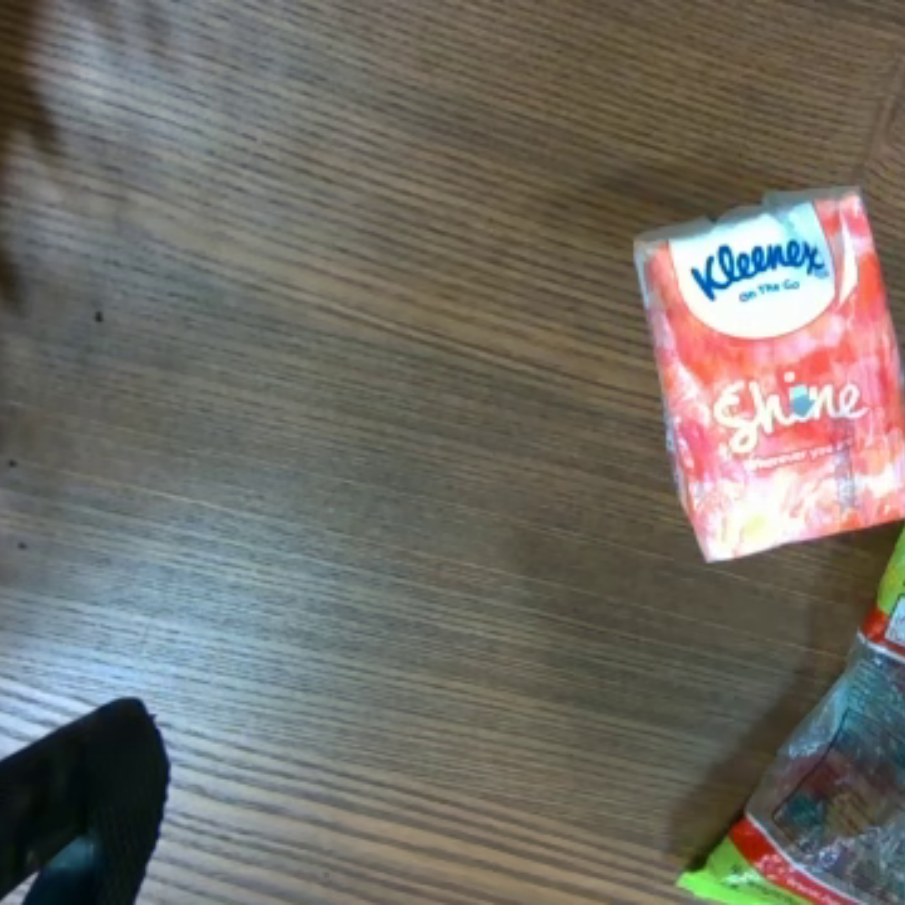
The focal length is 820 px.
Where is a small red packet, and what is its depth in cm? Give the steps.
Position in the image: (793, 448)
Endpoints: (740, 210), (815, 535)
Size in the image = sqrt((815 - 740)**2 + (535 - 210)**2) = 334 px
Real size ~ 7.4 cm
Depth = focal length * real size / size in the image = 820 * 7.4 / 334 = 18.2 cm
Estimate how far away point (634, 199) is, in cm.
19.9
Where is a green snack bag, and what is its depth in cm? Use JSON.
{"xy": [855, 830], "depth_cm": 21.5}
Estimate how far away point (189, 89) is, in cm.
19.1
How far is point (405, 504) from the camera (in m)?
0.21
